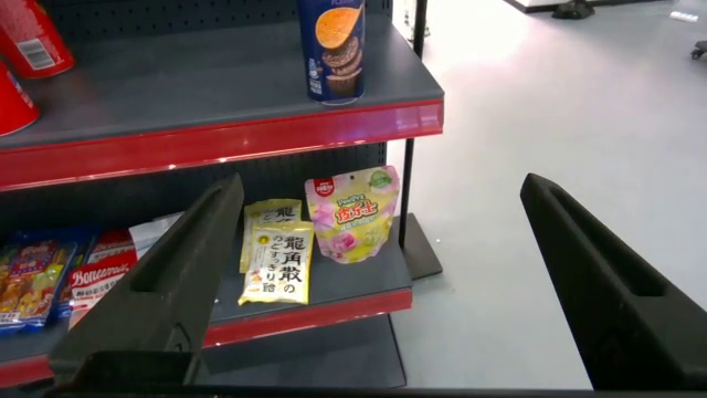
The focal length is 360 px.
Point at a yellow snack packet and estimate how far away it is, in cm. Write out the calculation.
Location: (283, 239)
Edges: (251, 261), (310, 266)
Span in pixels = √((310 - 251)² + (266 - 261)²) = 59 px
Actual span ≈ 11.9 cm
Distance = focal length × actual span / span in pixels = 360 × 11.9 / 59 = 72.6 cm
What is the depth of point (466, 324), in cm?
123.1
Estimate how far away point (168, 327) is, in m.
0.076
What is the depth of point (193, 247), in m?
0.091
